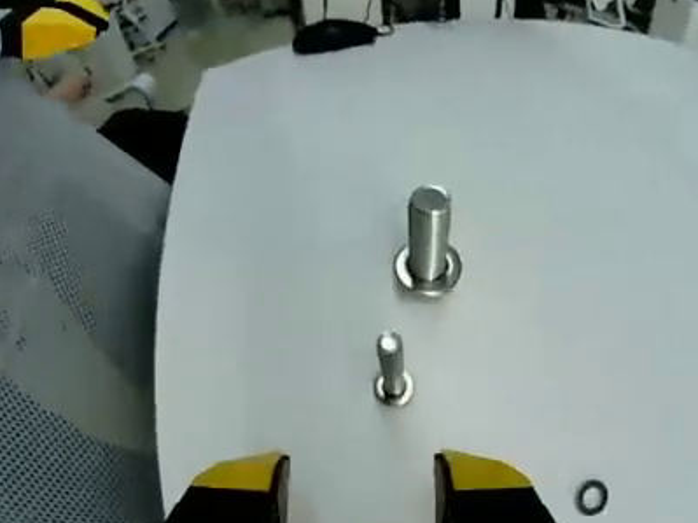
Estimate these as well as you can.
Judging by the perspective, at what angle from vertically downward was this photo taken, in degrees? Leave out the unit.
37

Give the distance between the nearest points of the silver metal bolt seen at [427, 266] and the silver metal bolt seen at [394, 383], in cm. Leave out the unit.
4.0

